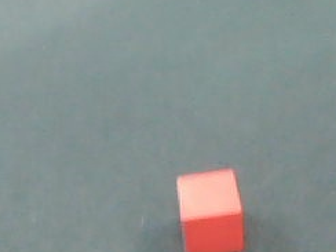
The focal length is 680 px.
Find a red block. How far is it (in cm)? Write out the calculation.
Position in the image: (211, 214)
Edge pixels: (179, 218), (243, 210)
Size in pixels = sqrt((243 - 179)^2 + (218 - 210)^2) = 64 px
Physical size: about 3.7 cm
Distance = focal length * physical size / size in pixels = 680 * 3.7 / 64 = 39.3 cm
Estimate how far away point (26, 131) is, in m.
0.520
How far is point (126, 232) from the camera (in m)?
0.429
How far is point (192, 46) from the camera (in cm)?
62.6
